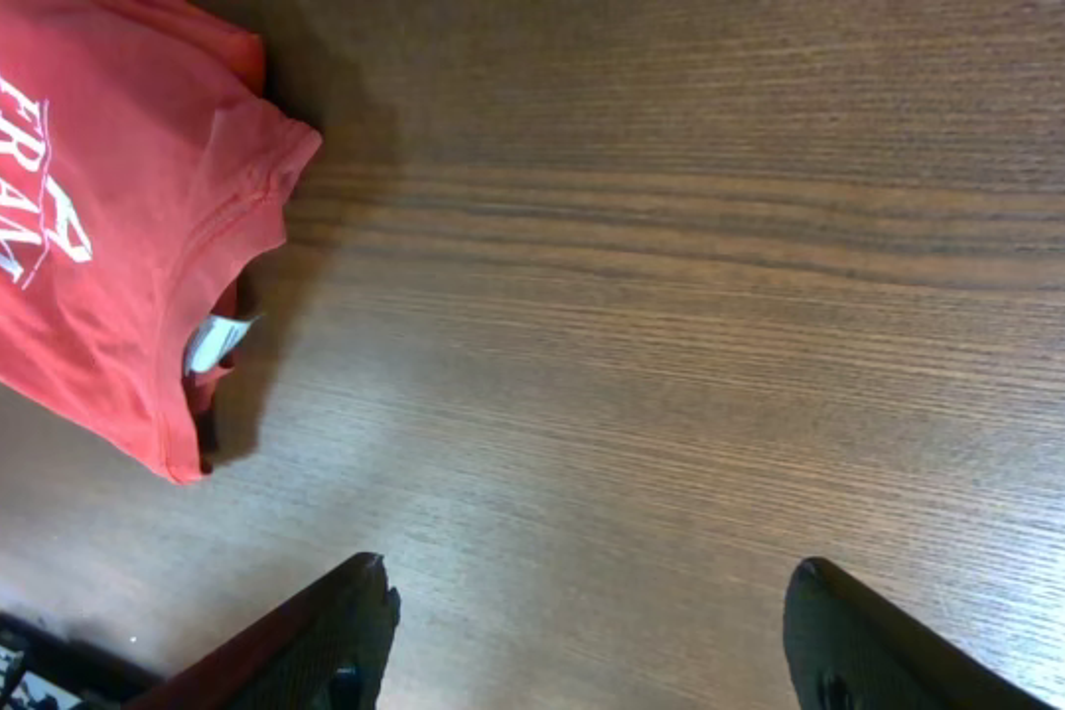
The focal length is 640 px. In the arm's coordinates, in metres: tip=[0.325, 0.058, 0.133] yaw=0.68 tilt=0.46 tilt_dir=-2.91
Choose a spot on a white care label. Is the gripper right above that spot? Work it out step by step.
White care label: at (219, 334)
Going straight down, the gripper lands at: (756, 367)
Gap right in the picture: about -0.243 m
Gap up in the picture: about -0.006 m, after correcting for the viewing angle (in raw pixels, the point is above the landing spot)
Picture right, in the arm's axes = (cos(yaw), sin(yaw)) = (cos(0.68), sin(0.68)) = (0.778, 0.629)
Picture up, in the arm's axes = (-sin(yaw), cos(yaw)) = (-0.629, 0.778)
Move = gap right * picture right + gap up * picture up = -0.243 * (0.778, 0.629) + (-0.006) * (-0.629, 0.778) = (-0.185, -0.158) m
Goal = tip + move = (0.325, 0.058) + (-0.185, -0.158) = (0.140, -0.100) m
Distance to move = sqrt((-0.185)^2 + (-0.158)^2) = 0.243 m
Lined up (within 0.02 m)? 0.243 >= 0.02, so no
